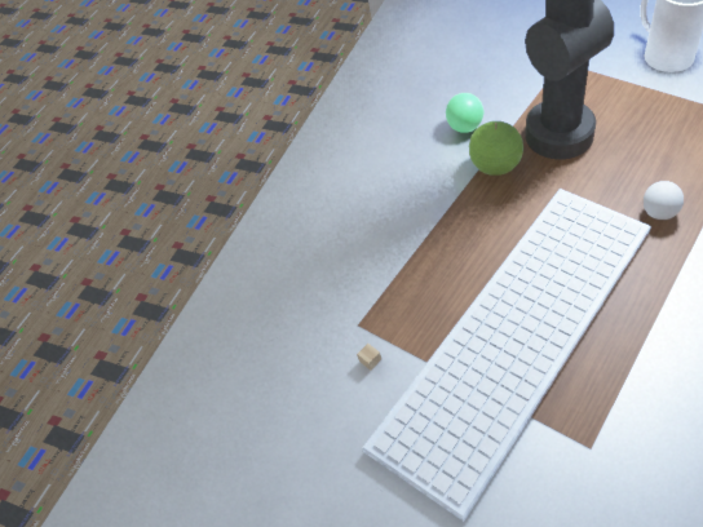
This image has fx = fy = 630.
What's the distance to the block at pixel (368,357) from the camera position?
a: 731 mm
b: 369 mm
a
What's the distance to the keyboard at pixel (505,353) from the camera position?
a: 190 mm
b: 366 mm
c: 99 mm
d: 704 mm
d
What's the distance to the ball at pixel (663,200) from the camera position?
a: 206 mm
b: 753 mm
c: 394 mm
b
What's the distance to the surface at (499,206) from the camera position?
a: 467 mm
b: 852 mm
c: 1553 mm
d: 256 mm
b
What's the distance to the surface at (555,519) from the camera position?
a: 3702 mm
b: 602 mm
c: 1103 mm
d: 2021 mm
b
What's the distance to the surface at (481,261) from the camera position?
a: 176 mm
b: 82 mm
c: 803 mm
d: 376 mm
c
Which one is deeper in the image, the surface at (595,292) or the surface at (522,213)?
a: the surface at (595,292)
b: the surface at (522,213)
b
